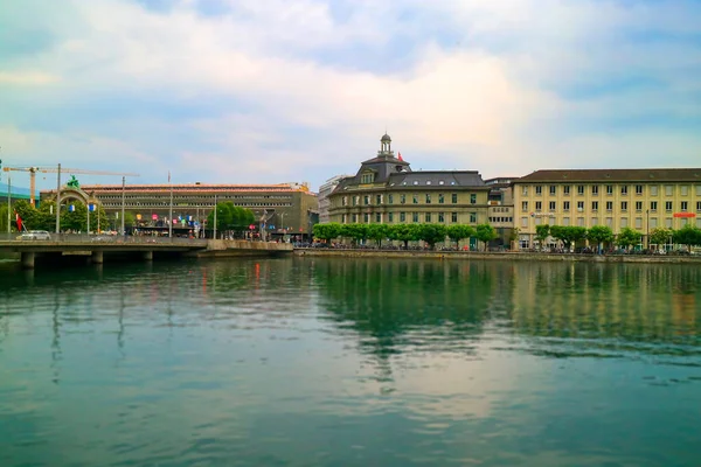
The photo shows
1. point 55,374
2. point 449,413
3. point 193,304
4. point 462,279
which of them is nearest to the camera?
point 449,413

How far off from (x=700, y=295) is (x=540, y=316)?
69.1 feet

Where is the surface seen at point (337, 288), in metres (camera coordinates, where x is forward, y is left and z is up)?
(50.38, 1.03, -4.26)

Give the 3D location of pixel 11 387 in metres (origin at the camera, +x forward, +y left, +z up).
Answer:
(18.80, 9.71, -4.40)

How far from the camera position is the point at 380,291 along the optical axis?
159 feet

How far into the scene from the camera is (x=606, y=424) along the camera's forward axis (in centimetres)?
1641

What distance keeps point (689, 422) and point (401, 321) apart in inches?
657

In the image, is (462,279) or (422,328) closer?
(422,328)

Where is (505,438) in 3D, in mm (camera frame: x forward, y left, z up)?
(15242, -3592, -4758)

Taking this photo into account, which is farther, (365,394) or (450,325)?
(450,325)

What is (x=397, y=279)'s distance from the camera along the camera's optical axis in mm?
61125

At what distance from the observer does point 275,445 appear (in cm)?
1464

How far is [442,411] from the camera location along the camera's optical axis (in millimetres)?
17141

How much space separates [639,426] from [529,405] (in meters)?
2.76

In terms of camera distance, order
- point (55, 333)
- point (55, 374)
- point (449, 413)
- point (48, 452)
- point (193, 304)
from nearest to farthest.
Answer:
point (48, 452) < point (449, 413) < point (55, 374) < point (55, 333) < point (193, 304)

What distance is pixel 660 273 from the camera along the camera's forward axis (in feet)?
253

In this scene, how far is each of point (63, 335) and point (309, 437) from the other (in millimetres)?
16079

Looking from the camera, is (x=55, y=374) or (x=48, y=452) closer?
(x=48, y=452)

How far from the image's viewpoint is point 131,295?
42.9m

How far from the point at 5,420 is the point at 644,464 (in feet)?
48.4

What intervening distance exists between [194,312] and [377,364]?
15913 mm

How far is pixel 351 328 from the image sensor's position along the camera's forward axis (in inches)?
1172

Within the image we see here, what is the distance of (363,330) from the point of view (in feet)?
95.5
